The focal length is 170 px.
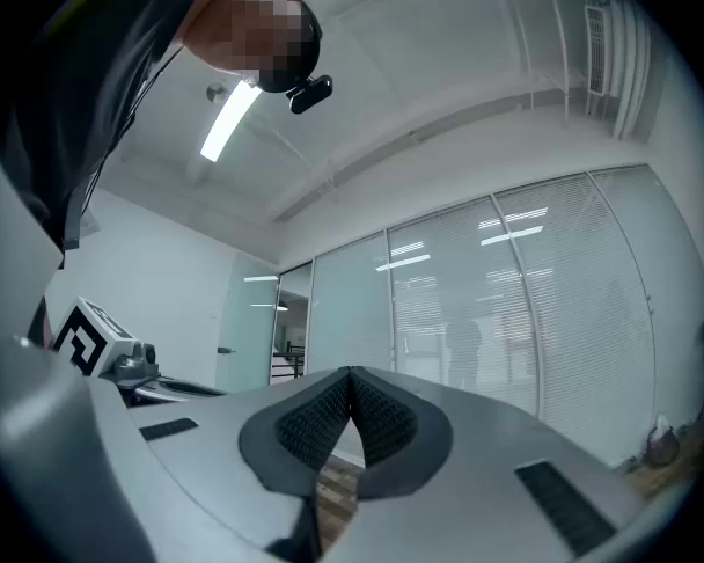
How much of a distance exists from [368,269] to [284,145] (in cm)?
179.3

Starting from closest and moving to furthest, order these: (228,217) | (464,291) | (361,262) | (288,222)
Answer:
1. (464,291)
2. (361,262)
3. (228,217)
4. (288,222)

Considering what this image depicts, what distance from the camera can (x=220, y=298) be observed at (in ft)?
5.93

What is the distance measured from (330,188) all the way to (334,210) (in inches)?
12.73

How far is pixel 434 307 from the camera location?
119.7cm

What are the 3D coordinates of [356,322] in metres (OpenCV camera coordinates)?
(0.037, 0.368, 1.542)

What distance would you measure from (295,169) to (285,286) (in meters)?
1.70

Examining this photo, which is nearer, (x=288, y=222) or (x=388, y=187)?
(x=388, y=187)

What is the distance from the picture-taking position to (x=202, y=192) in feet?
6.17

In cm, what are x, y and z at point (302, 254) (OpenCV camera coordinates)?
(-68.0, -37.7, 235.4)

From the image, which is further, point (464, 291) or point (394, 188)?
point (394, 188)

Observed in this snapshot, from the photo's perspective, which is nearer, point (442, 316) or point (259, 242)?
point (442, 316)

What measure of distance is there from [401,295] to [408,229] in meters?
0.61

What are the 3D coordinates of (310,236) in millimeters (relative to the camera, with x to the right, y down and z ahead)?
(-574, -624, 2372)

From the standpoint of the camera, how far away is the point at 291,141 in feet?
5.54

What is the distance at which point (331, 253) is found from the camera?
2009mm

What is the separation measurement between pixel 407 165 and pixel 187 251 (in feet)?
8.83

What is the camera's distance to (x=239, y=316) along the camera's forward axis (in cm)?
197.1

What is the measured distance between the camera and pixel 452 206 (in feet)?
4.28

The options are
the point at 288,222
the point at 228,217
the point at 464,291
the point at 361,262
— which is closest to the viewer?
the point at 464,291

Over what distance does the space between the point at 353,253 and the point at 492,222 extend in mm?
1277

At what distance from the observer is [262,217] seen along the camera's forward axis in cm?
267.4

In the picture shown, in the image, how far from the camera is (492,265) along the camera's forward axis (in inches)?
40.60
